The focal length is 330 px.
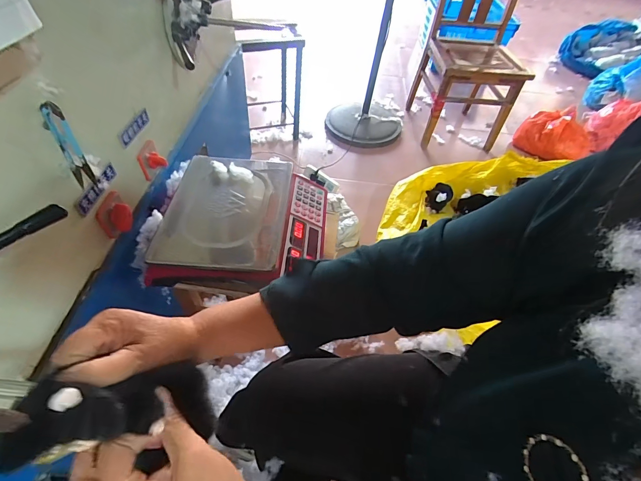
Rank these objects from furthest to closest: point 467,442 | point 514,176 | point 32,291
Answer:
point 514,176 → point 32,291 → point 467,442

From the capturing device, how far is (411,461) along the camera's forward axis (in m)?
0.317

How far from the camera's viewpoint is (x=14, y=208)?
0.386 m

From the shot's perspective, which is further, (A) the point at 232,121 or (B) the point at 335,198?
(A) the point at 232,121

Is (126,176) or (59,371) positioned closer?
(59,371)

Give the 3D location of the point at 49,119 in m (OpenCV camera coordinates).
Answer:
(-0.327, -0.147, 0.405)

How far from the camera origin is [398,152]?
176.4 centimetres

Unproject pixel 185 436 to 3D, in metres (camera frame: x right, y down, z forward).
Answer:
(-0.099, 0.143, 0.245)

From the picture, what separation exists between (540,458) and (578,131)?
6.500 feet

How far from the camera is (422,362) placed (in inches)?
18.47

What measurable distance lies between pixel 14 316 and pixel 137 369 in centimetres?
25.1

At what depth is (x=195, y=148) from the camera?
62.73 inches

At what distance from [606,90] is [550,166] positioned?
925 millimetres

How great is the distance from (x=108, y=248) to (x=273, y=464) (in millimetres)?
414

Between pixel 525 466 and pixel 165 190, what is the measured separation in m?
0.702

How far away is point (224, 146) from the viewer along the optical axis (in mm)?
1688

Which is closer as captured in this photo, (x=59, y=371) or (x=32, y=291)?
(x=59, y=371)

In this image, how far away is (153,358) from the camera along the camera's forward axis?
0.901ft

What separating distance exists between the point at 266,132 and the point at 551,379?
1.680 m

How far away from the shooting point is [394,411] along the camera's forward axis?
0.424 m

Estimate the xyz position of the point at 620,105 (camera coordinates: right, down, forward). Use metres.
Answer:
(1.632, -0.736, 1.818)

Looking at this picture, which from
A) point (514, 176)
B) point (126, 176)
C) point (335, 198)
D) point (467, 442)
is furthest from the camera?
point (514, 176)

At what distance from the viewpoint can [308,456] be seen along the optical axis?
0.443 meters
